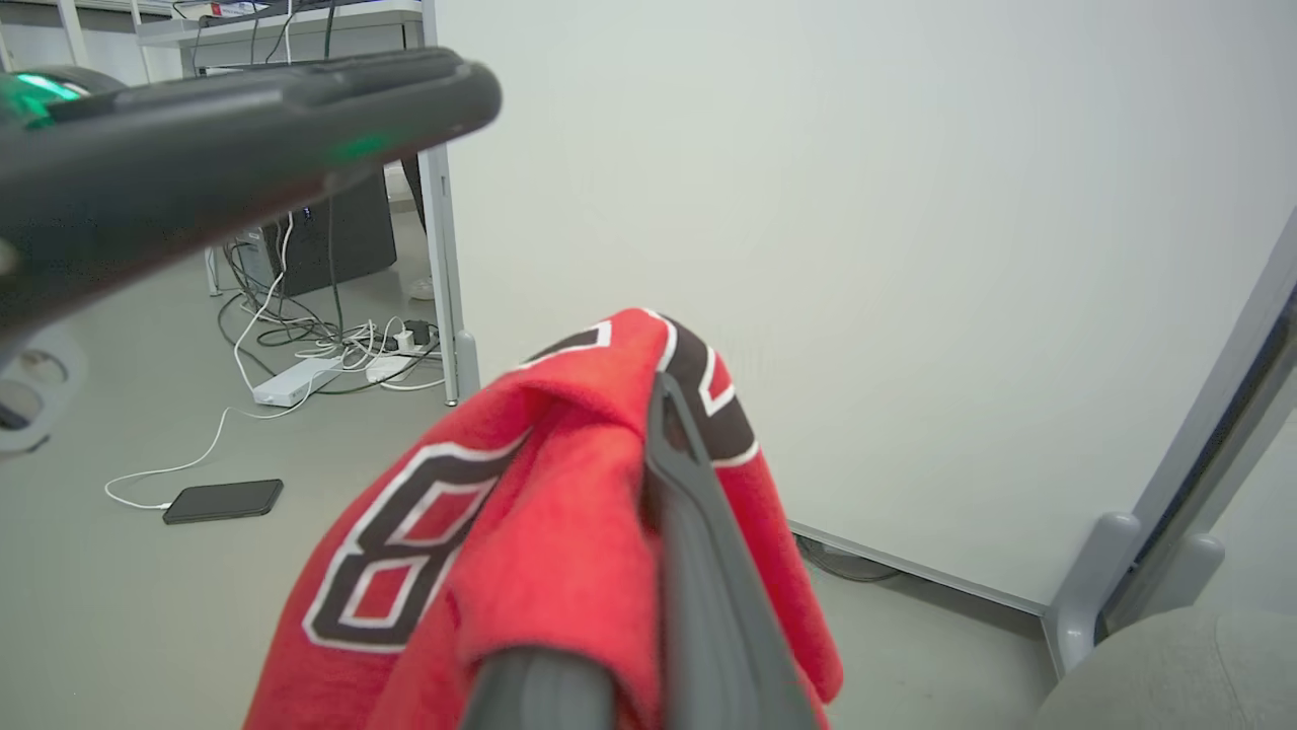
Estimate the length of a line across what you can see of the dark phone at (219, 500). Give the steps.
Real size ≈ 17.4 cm
Edges: (170, 506), (278, 495)
Apparent size = sqrt((278 - 170)^2 + (506 - 495)^2) = 109 px
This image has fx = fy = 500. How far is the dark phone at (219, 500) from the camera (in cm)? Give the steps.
Distance from the camera = focal length * real size / apparent size = 500 * 17.4 / 109 = 79.8 cm
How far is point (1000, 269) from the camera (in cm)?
49.3
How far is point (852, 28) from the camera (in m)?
0.47
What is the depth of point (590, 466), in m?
0.07
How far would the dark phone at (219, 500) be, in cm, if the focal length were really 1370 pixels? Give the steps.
Distance from the camera = focal length * real size / apparent size = 1370 * 17.4 / 109 = 218.7 cm
